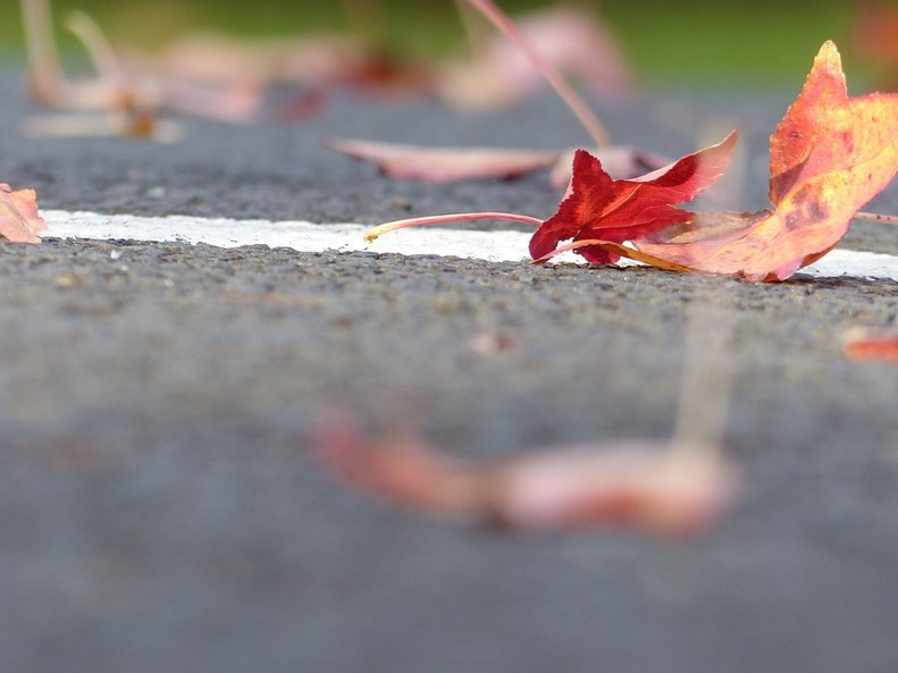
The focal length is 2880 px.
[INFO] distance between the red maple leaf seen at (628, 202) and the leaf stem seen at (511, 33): 7.1 centimetres.
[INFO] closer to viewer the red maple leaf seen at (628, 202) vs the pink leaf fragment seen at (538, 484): The pink leaf fragment.
